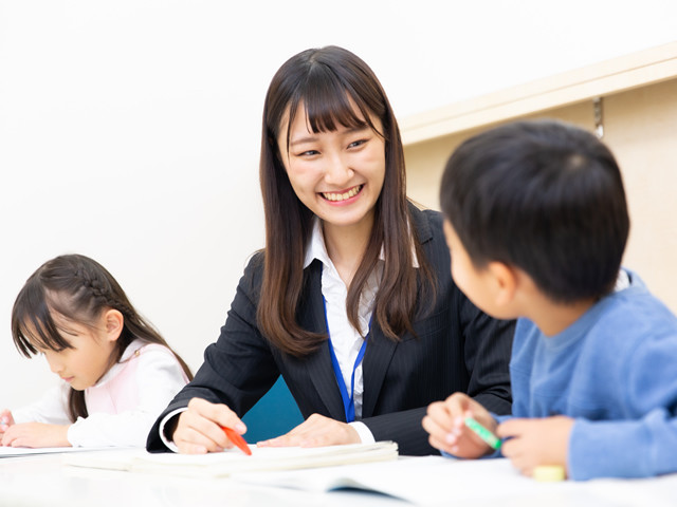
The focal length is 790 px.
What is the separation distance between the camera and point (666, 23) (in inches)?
86.0

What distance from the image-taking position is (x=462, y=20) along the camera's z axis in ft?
8.98

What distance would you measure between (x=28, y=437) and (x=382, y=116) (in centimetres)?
100

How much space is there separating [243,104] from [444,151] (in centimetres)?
90

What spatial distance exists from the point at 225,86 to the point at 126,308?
122 centimetres

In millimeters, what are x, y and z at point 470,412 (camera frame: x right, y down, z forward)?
(145, 175, 872)

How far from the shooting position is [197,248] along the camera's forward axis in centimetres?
289

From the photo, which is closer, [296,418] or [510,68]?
[296,418]

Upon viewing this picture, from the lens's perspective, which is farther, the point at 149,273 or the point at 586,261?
the point at 149,273

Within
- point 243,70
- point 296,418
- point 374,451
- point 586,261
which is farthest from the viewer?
point 243,70

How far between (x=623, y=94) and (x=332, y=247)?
1.00 m

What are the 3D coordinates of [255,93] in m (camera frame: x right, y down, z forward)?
(-0.32, -0.62, 3.07)

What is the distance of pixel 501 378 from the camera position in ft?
4.23

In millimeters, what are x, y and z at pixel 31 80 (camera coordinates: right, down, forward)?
(-996, -561, 2568)

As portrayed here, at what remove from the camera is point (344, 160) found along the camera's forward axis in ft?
4.64

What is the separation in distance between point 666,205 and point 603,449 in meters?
1.52

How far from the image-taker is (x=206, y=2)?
2.97m

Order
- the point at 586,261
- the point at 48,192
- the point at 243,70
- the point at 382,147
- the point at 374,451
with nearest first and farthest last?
the point at 586,261
the point at 374,451
the point at 382,147
the point at 48,192
the point at 243,70

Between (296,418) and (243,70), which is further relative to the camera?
(243,70)

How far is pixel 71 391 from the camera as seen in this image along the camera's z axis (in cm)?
218

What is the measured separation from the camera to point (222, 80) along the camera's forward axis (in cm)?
299

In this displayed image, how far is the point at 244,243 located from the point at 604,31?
1.47 meters

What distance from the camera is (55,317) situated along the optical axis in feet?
6.43
